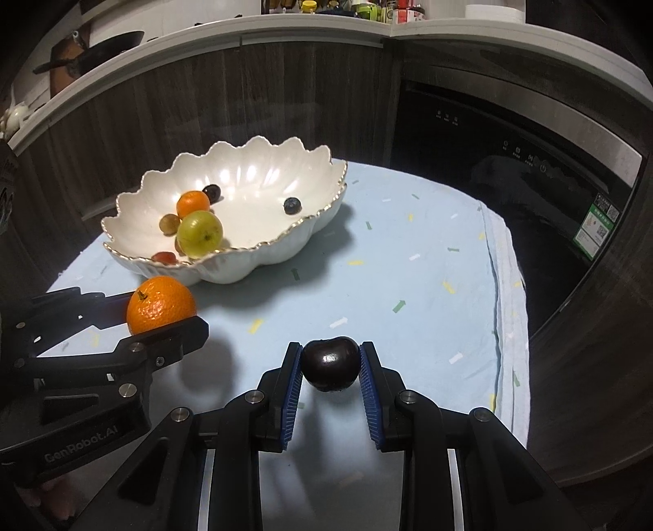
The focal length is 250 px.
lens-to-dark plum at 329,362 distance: 10 cm
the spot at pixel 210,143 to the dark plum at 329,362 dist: 64 cm
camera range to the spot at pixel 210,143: 51 cm
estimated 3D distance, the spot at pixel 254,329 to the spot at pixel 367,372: 12 cm
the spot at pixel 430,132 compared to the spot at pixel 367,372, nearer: The spot at pixel 367,372
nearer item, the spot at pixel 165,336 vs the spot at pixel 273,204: The spot at pixel 165,336
